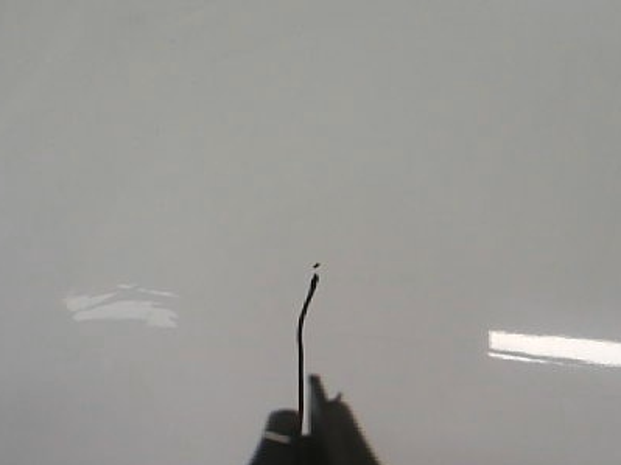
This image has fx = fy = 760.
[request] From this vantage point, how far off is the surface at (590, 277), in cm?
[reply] 41 cm.
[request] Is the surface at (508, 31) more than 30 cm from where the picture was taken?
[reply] Yep.
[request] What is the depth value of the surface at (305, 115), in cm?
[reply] 48 cm.
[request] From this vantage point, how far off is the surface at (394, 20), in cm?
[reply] 48 cm.
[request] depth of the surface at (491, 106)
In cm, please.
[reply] 45 cm.
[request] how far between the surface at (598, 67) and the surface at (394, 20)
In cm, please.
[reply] 12 cm.
